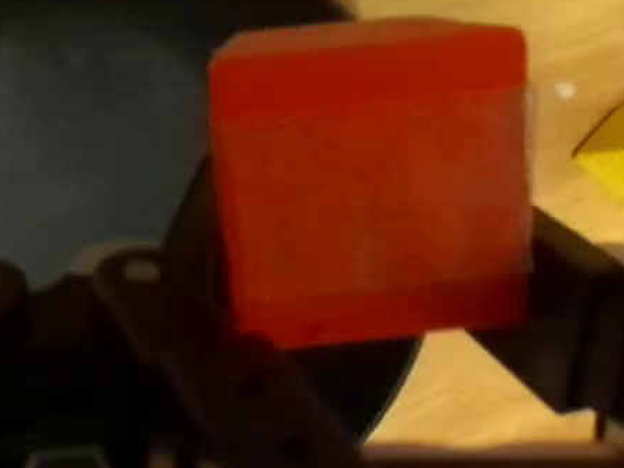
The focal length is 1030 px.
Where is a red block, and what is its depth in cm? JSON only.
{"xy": [369, 143], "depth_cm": 12.4}
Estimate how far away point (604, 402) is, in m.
0.10
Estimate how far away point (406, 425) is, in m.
0.33
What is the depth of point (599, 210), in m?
0.31
